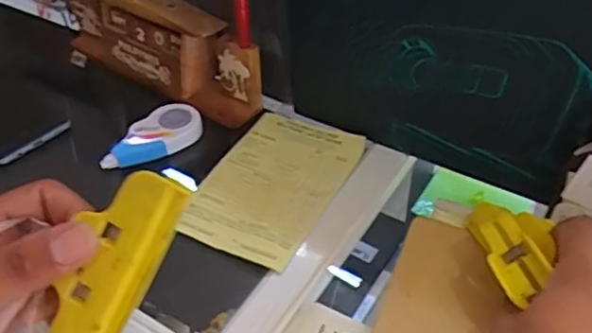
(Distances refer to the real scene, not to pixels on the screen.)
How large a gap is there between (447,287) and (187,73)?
0.293 metres

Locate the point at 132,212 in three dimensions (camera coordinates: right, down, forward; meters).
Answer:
(-0.073, 0.020, 0.260)

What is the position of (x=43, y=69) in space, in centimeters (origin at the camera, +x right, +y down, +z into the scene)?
(-33.8, -13.0, 78.3)

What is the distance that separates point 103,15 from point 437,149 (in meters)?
0.338

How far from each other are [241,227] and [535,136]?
221 mm

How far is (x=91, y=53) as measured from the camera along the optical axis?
613 millimetres

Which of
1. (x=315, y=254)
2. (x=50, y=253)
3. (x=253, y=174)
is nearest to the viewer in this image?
(x=50, y=253)

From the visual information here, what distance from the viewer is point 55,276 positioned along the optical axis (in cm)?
25.7

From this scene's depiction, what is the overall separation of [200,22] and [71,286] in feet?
1.039

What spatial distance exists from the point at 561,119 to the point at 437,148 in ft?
0.335

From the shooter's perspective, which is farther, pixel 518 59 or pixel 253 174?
pixel 253 174

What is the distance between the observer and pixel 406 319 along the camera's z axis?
1.227 feet

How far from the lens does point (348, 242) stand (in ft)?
1.448

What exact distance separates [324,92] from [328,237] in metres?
0.133

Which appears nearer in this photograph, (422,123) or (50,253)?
(50,253)

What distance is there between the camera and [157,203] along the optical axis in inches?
10.16

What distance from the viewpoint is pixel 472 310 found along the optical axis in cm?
38.2

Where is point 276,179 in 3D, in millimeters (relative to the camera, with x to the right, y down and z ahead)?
(-16, 10, 479)

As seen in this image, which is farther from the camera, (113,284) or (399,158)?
(399,158)

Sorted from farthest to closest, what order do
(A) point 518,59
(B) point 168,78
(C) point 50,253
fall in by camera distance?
(B) point 168,78
(A) point 518,59
(C) point 50,253

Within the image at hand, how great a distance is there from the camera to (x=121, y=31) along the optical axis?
0.562 m

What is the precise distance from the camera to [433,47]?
403 millimetres

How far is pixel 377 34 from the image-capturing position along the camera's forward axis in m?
0.420
